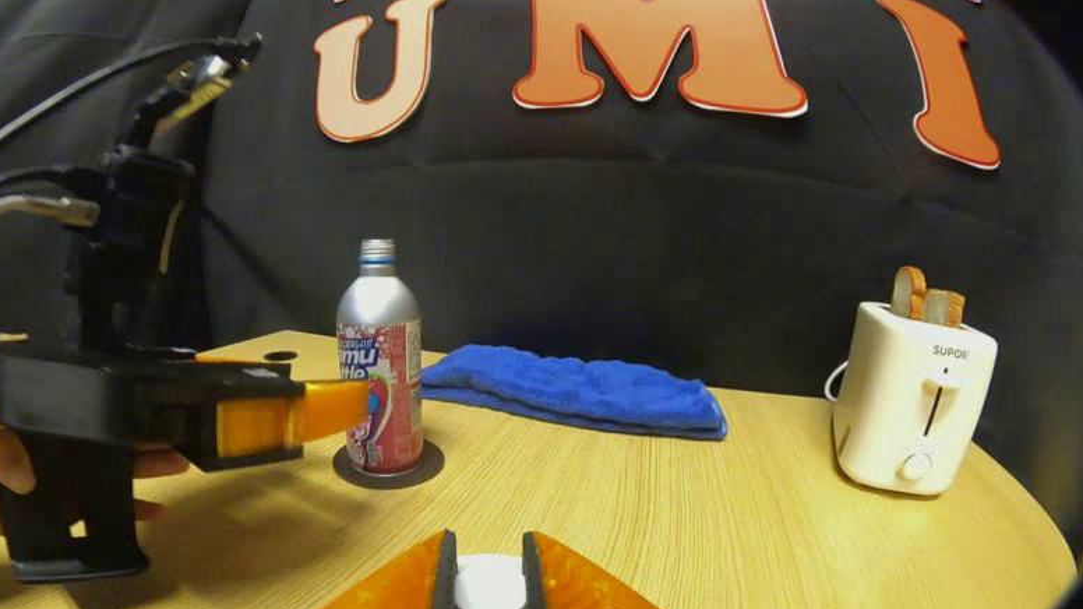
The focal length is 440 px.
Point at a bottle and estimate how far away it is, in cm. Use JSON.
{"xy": [377, 310], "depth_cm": 30.2}
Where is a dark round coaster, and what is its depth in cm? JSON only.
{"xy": [427, 468], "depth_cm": 36.0}
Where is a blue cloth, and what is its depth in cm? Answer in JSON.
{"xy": [631, 398], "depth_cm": 46.5}
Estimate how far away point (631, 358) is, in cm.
58.1
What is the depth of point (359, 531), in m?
0.27
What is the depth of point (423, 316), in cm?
69.4
